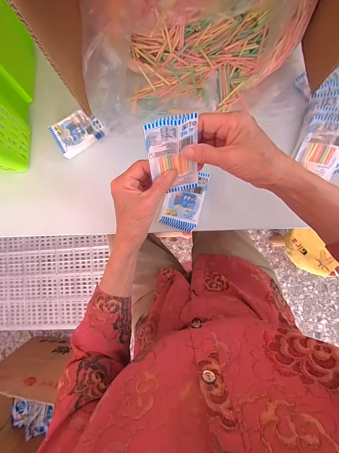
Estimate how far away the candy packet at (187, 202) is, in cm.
39.8
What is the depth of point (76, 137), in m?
0.419
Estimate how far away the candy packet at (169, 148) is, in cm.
26.9
